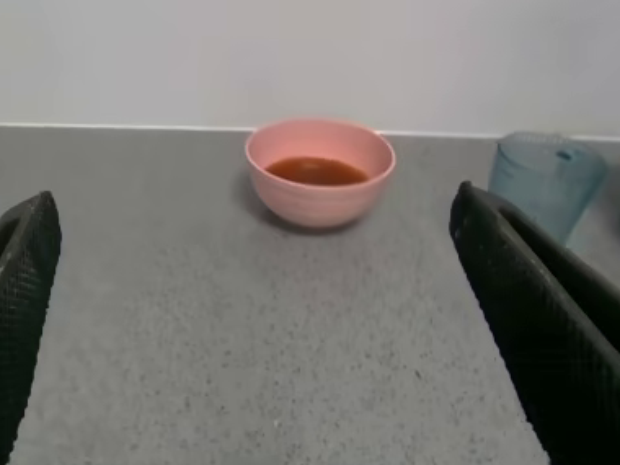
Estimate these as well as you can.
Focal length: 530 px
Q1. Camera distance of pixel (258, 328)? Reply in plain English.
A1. The photo places pixel (258, 328) at a depth of 434 millimeters.

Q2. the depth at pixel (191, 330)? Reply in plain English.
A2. Relative to the camera, pixel (191, 330) sits at a depth of 423 millimeters.

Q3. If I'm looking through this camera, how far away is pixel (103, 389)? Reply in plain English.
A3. Pixel (103, 389) lies at roughly 368 millimeters from the camera.

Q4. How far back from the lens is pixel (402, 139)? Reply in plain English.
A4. Measured from the camera, pixel (402, 139) is 730 millimeters away.

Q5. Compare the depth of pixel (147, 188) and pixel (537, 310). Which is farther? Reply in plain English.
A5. Looking at pixel (147, 188) and pixel (537, 310), the one further back is pixel (147, 188).

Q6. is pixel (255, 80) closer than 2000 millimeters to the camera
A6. Yep

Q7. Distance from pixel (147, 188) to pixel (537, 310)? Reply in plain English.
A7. The direct distance between pixel (537, 310) and pixel (147, 188) works out to 539 millimeters.

